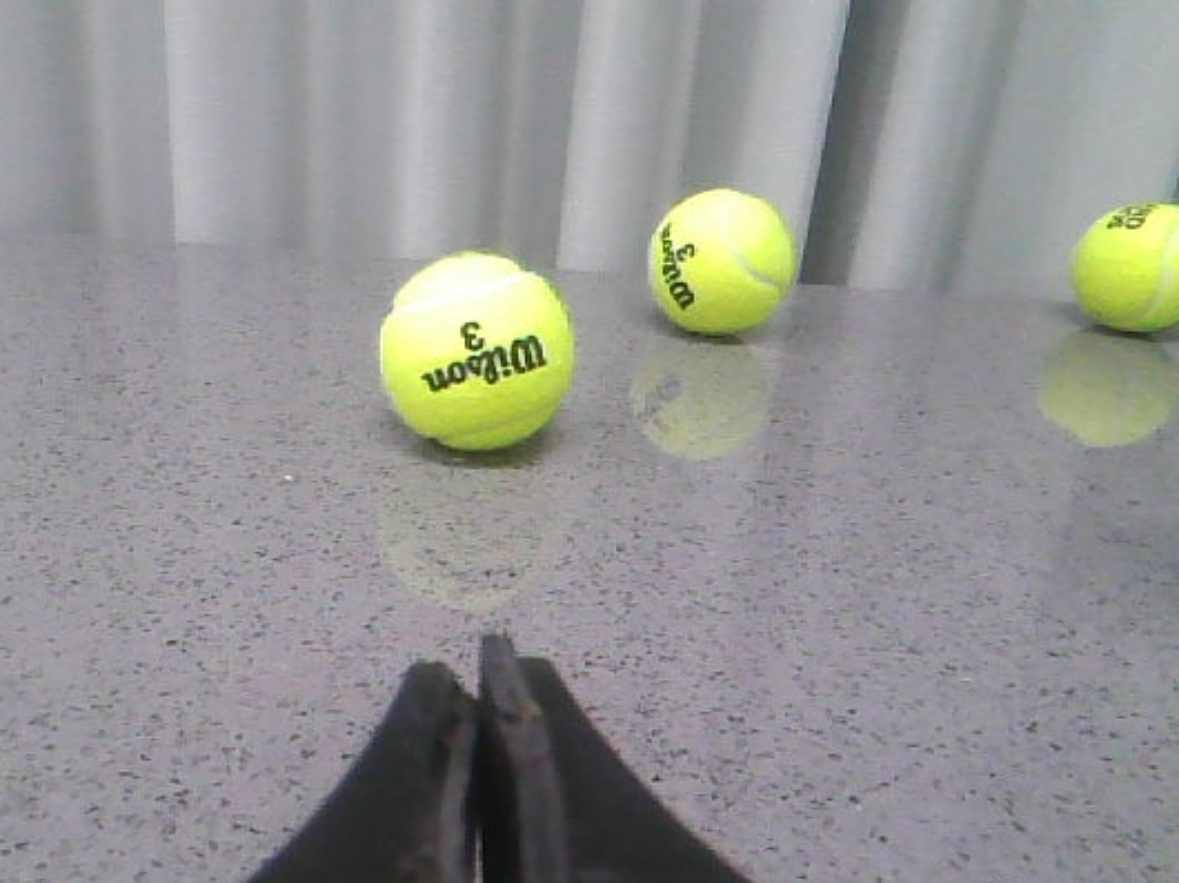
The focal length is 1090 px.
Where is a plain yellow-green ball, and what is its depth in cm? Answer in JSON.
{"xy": [479, 343], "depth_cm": 35.0}
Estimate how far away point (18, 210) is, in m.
0.645
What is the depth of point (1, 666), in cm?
25.6
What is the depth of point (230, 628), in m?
0.275
